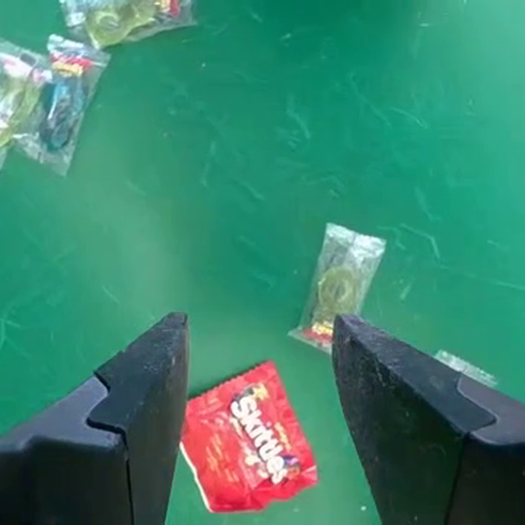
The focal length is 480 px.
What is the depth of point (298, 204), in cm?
29.0
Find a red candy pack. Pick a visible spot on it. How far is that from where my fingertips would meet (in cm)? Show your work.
Where the fingertips would meet: at (274, 339), depth ≈ 10.9 cm
Red candy pack: at (245, 444), depth ≈ 28.8 cm
Ahead = object depth - fingertip depth = 28.8 - 10.9 = 17.9 cm
Right of the fingertips ≈ 0.0 cm
Down from the fingertips ≈ 9.4 cm
Distance = √(ahead² + right² + down²) = √(17.9² + 0.0² + 9.4²) = 20.2 cm
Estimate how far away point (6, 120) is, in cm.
28.8
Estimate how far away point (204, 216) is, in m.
0.291
